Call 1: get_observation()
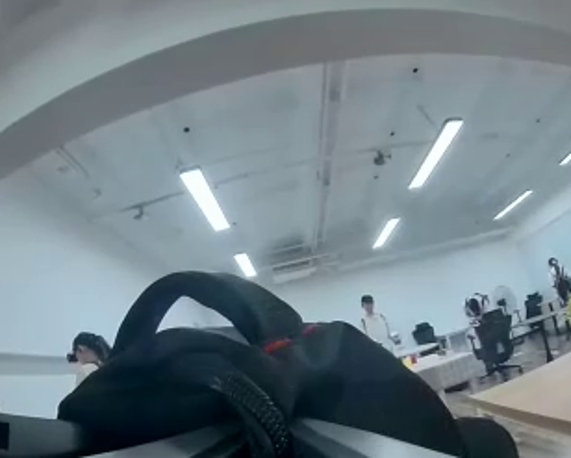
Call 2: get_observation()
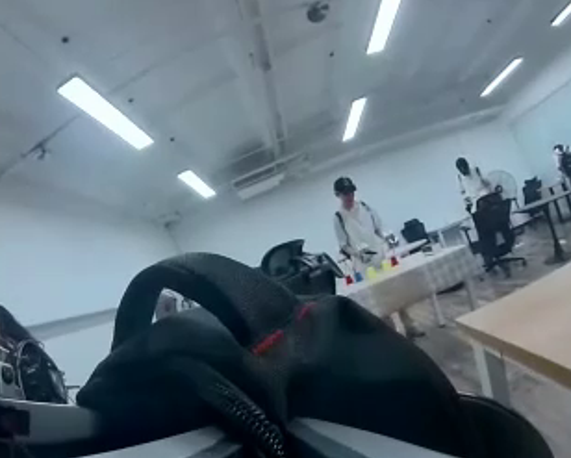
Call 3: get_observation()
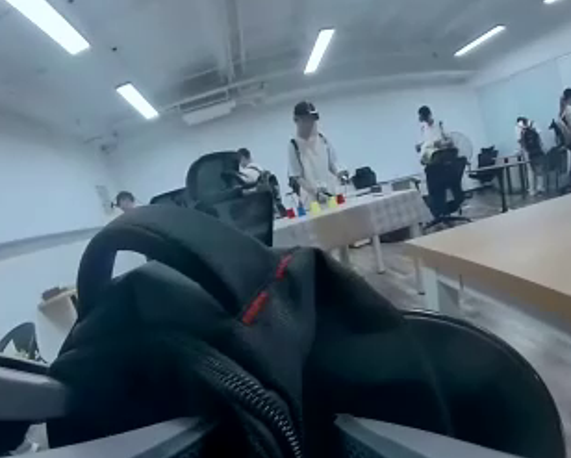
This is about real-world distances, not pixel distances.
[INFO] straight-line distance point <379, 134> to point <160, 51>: 13 feet.
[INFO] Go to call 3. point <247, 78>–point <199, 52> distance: 4 feet.
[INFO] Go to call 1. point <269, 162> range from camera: 12 feet.
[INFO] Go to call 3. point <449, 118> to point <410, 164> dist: 5 feet.
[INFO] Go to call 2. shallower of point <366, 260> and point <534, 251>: Point <366, 260>.
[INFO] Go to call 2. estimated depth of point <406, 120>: 18 feet.
